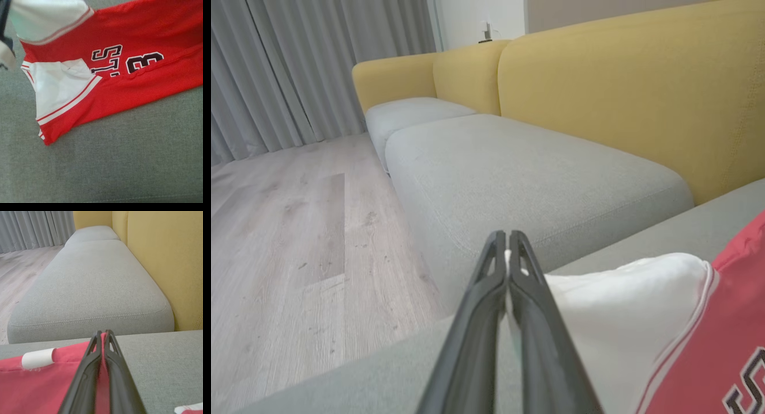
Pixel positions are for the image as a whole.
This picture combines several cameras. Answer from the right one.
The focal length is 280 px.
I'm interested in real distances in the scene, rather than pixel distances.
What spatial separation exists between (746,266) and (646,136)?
0.632 meters

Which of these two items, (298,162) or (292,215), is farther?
(298,162)

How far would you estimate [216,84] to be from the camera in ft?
8.500

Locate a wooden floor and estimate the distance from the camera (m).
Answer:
[253, 259], 1.164 m

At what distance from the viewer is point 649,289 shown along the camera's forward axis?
0.136 m

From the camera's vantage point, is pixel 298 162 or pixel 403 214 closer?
pixel 403 214

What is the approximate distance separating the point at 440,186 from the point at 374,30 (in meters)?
3.036

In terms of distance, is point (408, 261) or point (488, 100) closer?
point (408, 261)

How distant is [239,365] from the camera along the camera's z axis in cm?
71.7

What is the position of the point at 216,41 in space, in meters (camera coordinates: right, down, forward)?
(-2.356, -1.437, 2.491)

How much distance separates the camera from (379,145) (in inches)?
60.86

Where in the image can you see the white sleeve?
(628, 309)

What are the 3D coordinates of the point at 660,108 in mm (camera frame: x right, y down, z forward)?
(425, -245, 669)

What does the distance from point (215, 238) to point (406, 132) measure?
108.9 cm

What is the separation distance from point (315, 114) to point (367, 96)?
0.966m

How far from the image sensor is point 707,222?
0.388m

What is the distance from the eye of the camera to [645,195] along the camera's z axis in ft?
1.788

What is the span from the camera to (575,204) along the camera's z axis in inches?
20.38

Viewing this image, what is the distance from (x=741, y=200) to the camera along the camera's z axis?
434 mm

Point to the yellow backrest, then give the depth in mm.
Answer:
(656, 85), 666 mm
